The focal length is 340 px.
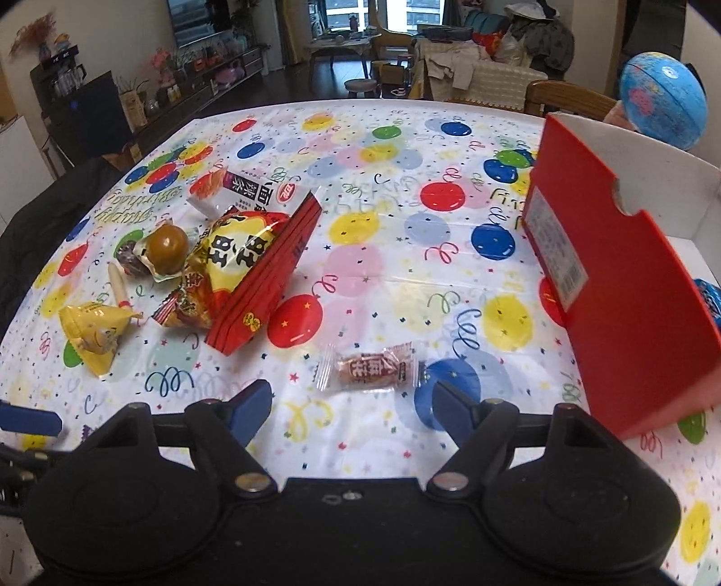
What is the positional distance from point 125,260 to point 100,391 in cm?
11.2

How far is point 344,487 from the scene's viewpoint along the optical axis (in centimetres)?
5.6

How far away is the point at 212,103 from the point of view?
8.888 ft

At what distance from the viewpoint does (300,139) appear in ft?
1.30

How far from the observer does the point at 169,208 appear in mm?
322

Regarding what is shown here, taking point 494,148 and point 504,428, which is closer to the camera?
point 504,428

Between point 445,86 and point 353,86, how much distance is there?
1.16 metres

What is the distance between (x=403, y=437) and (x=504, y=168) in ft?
1.02

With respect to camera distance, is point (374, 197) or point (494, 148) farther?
point (494, 148)

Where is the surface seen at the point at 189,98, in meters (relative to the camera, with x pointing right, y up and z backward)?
(-1.439, 1.831, -2.266)

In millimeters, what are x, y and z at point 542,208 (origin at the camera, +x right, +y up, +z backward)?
(145, 77, -223)

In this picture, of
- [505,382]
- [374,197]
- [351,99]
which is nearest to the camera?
[505,382]

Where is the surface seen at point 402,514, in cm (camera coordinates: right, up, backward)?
(0.8, -3.5, -4.9)

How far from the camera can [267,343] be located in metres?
0.21

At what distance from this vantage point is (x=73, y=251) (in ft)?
1.00

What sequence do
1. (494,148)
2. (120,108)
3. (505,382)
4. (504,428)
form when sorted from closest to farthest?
1. (504,428)
2. (505,382)
3. (494,148)
4. (120,108)

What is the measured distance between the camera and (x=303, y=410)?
0.18m

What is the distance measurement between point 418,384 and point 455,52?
2222 mm

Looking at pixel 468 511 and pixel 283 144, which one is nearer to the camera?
pixel 468 511

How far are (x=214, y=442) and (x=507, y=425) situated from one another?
7.2 centimetres

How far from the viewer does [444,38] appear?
6.247 feet

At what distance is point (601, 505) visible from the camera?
41mm

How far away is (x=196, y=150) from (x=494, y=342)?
465mm
